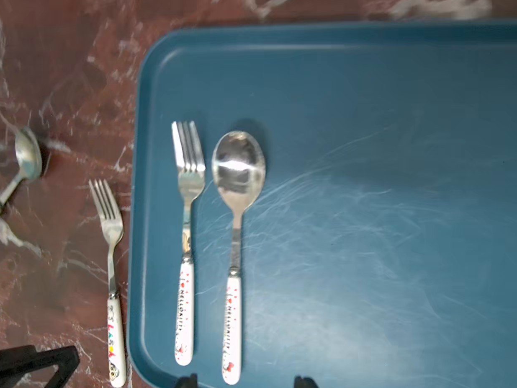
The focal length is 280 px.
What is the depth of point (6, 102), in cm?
27.2
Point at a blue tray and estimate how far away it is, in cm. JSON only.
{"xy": [447, 263], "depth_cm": 17.6}
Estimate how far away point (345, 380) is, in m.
0.205
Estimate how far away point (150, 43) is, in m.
0.222
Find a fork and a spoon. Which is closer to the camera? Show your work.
Fork: at (109, 213), depth ≈ 25.1 cm
Spoon: at (237, 162), depth ≈ 18.8 cm
Comparison: 18.8 < 25.1
Closer to the camera: spoon
